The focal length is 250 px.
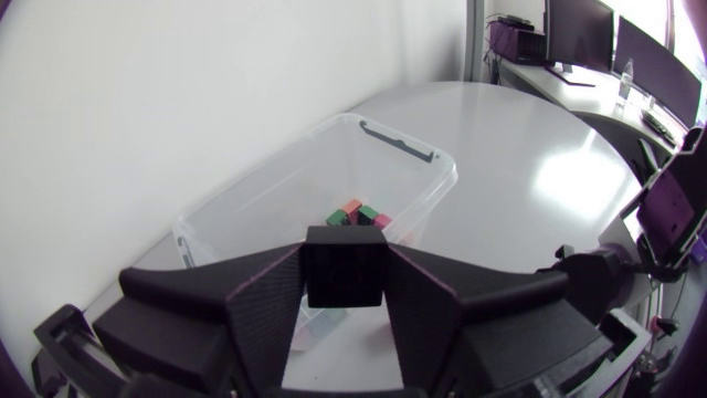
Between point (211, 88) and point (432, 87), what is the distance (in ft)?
2.304

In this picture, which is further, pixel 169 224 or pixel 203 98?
pixel 169 224

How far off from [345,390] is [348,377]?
1.9 cm

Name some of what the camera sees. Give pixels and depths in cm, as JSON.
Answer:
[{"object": "dark brick", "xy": [345, 261], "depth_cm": 9.4}, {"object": "container", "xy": [420, 165], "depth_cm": 29.4}]

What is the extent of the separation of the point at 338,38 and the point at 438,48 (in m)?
0.658

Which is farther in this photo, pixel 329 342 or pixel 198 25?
pixel 198 25

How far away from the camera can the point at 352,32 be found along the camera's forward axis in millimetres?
629

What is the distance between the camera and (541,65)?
0.962 metres

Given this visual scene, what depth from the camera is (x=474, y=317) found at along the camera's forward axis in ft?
0.127

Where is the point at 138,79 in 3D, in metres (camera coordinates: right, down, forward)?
(-0.363, -0.180, 0.307)

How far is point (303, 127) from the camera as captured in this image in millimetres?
654

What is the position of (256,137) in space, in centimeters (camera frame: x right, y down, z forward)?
(-20.3, -10.0, 56.1)

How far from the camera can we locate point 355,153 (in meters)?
0.372

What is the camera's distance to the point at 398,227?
0.205 metres

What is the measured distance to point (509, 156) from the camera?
49.4 centimetres

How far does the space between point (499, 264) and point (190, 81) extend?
0.630 metres

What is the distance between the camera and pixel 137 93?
317mm

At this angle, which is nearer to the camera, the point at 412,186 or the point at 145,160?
the point at 412,186
